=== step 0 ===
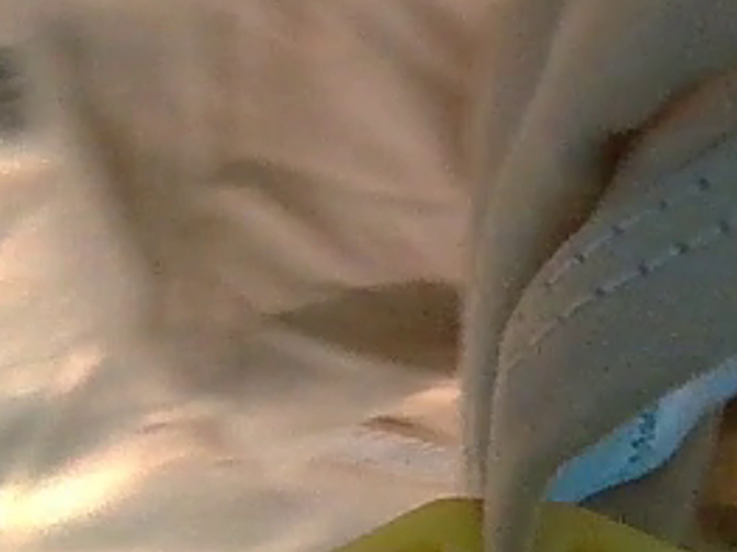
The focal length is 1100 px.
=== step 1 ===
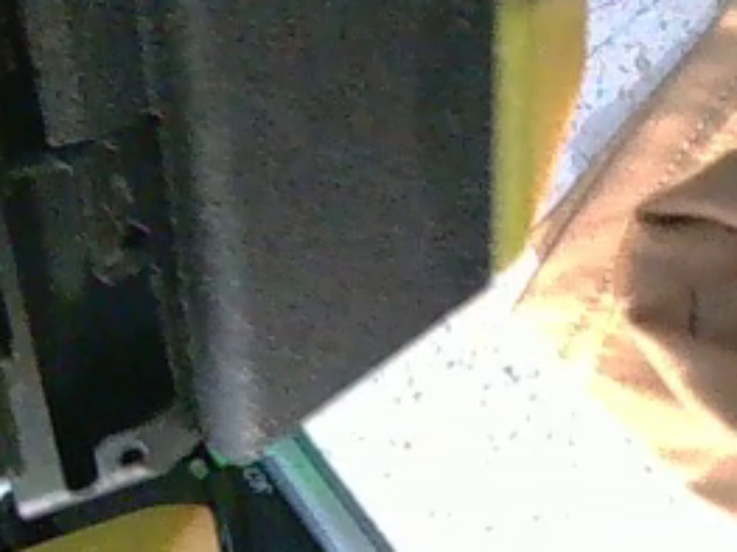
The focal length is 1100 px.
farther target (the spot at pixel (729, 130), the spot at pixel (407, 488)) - The spot at pixel (407, 488)
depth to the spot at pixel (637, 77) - 234 mm
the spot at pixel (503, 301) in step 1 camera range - 282 mm
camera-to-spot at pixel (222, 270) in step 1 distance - 110 mm
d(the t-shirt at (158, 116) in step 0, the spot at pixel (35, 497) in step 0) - 87 mm
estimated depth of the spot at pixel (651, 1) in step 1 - 225 mm
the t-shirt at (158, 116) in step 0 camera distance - 172 mm
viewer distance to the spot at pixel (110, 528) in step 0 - 222 mm
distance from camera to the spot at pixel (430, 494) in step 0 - 208 mm
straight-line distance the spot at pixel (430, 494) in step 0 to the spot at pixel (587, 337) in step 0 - 126 mm
